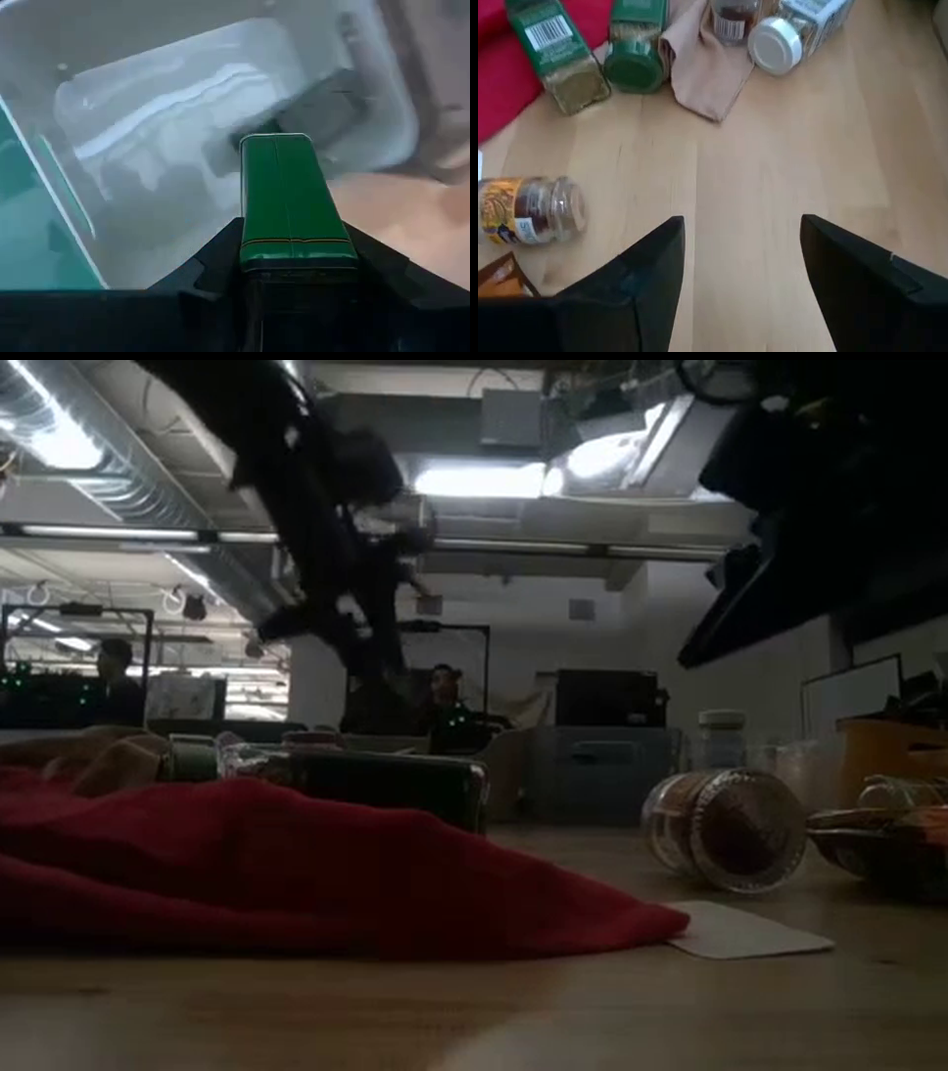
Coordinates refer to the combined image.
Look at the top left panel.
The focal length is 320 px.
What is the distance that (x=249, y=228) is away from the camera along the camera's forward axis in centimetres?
8.2

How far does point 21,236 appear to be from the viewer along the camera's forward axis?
19.4 centimetres

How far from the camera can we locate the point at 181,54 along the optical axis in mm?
225

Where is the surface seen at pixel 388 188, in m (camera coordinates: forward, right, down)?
(0.288, 0.143, 0.011)

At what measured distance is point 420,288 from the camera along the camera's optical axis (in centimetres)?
5.9

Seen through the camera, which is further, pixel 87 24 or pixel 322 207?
pixel 87 24

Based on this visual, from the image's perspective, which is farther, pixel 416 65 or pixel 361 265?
pixel 416 65

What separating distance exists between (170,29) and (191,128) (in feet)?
0.212

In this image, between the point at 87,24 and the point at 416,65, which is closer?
the point at 87,24

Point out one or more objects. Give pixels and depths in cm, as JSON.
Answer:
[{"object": "white bin", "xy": [179, 116], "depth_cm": 22.5}, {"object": "green box", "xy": [292, 199], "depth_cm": 9.1}]

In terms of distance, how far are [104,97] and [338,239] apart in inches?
7.29

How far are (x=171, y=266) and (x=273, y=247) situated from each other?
16.7cm

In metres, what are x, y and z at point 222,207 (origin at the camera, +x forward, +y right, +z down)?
(0.235, -0.009, 0.024)

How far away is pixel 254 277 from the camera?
71 millimetres

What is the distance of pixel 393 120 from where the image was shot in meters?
0.201

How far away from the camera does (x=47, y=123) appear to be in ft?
0.625

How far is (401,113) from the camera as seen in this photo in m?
0.195

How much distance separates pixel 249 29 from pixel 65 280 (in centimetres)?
21.5
